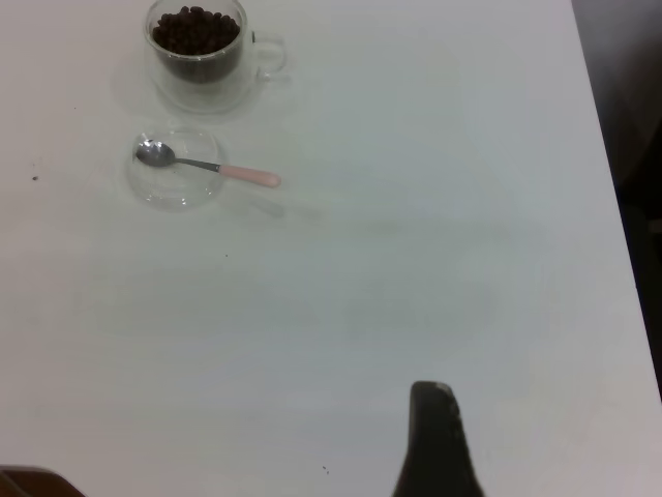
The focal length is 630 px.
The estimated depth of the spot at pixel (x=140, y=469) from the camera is 43.6 centimetres.
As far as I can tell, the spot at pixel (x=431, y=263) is 52.3 centimetres from the camera.
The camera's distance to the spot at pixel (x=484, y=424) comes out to 46.1 centimetres.
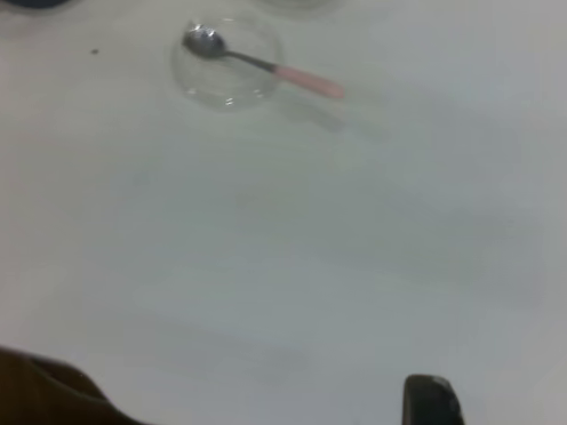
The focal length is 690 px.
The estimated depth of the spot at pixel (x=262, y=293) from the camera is 47.9 centimetres.
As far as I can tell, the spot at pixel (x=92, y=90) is 54.3 centimetres from the camera.
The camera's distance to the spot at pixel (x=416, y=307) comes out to 47.6 centimetres.
